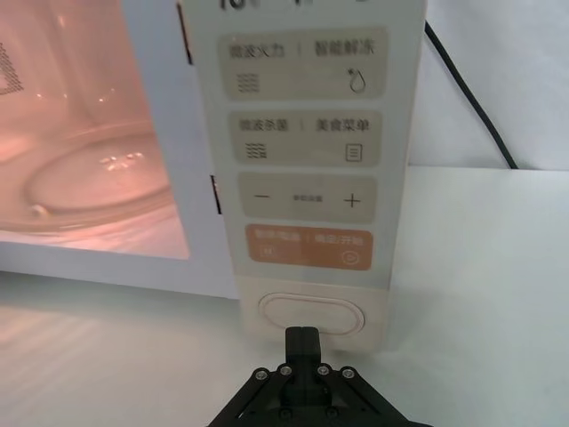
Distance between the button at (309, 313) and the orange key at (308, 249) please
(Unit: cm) 4.4 cm
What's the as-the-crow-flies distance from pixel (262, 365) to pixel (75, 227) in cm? 17.2 cm
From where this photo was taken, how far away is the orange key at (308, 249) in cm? 16.3 cm
